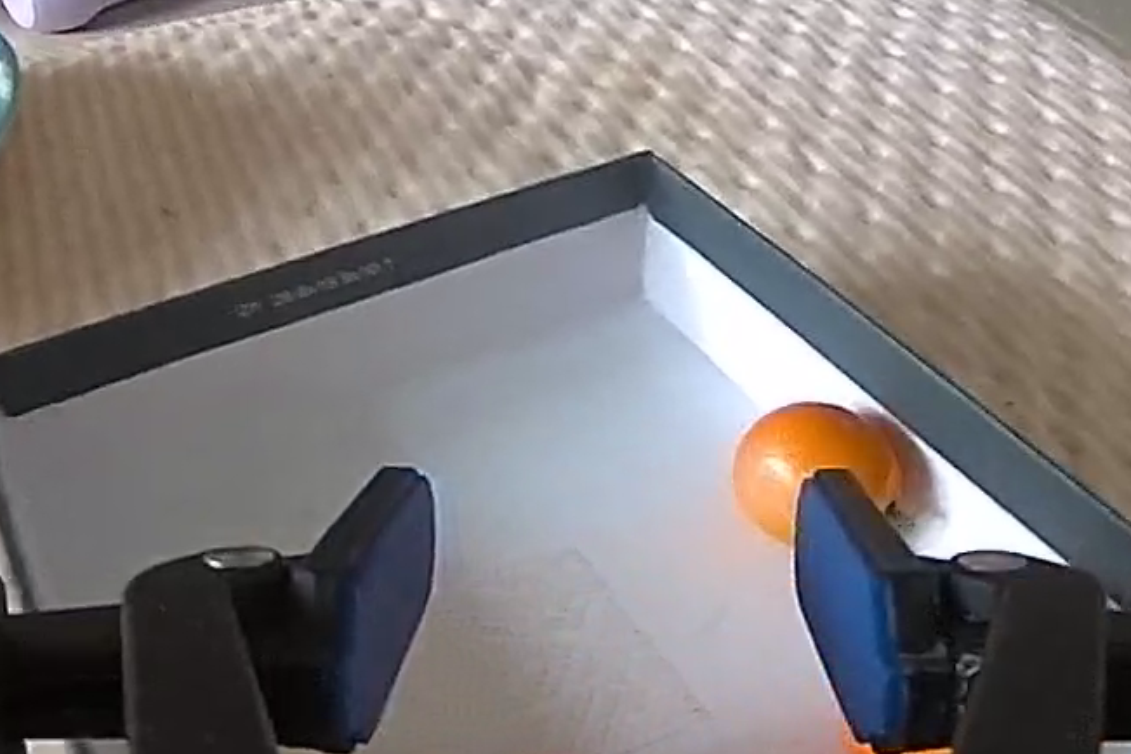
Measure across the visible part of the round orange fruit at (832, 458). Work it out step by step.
True size ≈ 3.5 cm
Edge pixels: (735, 490), (899, 437)
Apparent size = √((899 - 735)² + (490 - 437)²) = 172 px
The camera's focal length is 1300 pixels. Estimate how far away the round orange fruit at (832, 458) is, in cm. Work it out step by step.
Distance = focal length · true size / apparent size = 1300 · 3.5 / 172 = 26.5 cm
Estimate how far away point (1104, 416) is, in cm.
31.1
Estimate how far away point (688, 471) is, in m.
0.287
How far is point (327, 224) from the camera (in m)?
0.371
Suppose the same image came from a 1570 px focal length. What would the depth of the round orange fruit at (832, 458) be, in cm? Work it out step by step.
Distance = focal length · true size / apparent size = 1570 · 3.5 / 172 = 31.9 cm
